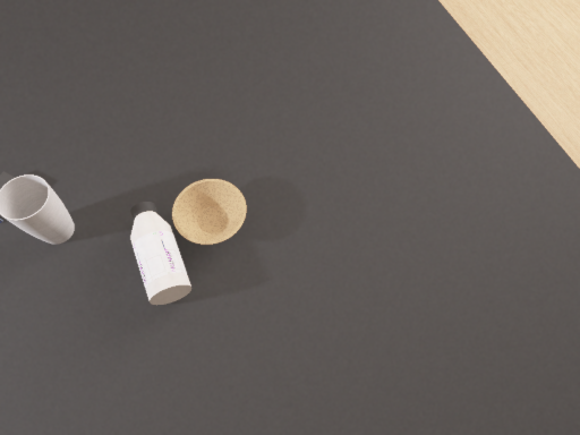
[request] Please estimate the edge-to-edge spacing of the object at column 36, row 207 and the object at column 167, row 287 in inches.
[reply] 3
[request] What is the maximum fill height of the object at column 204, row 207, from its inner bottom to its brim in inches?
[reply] 1
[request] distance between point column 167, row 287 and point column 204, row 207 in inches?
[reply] 5
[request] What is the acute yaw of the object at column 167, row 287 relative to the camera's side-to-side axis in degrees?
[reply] 67
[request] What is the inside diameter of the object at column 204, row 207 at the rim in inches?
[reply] 3
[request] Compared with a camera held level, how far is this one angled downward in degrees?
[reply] 64
